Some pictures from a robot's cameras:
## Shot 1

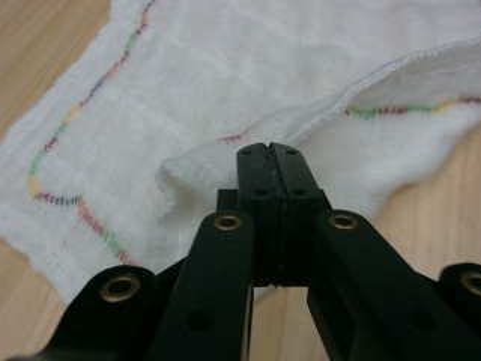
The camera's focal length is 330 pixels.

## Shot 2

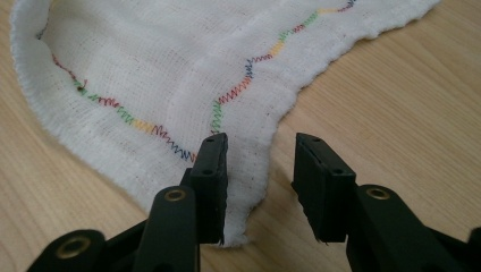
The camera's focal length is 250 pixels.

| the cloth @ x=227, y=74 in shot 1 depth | 18.7 centimetres |
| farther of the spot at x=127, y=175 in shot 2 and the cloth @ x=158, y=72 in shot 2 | the cloth @ x=158, y=72 in shot 2 |
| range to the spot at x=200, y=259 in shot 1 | 6.5 centimetres |
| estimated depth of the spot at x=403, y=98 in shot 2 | 14.1 centimetres |
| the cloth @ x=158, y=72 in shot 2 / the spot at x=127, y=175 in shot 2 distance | 5.2 centimetres |
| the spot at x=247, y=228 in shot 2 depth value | 10.3 centimetres |
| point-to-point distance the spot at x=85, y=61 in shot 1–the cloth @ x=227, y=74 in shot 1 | 9.3 centimetres |
